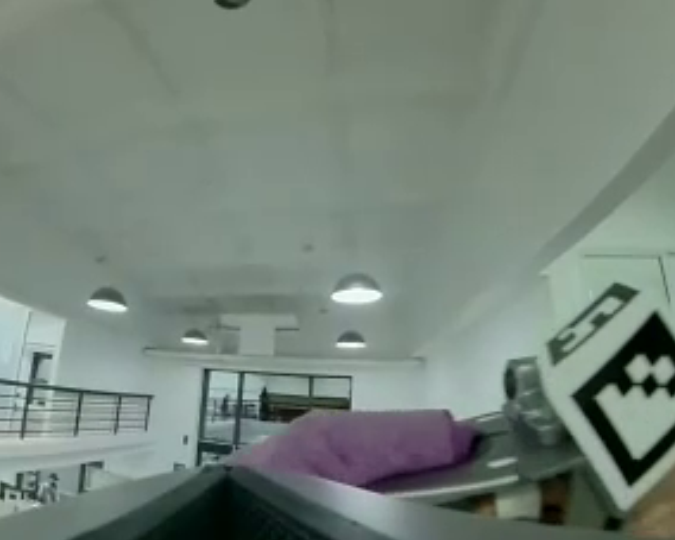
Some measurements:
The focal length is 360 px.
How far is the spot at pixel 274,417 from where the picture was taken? Its depth is about 7.29 m.
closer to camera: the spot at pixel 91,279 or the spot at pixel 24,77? The spot at pixel 24,77 is nearer.
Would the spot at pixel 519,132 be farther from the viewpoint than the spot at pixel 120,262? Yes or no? No.
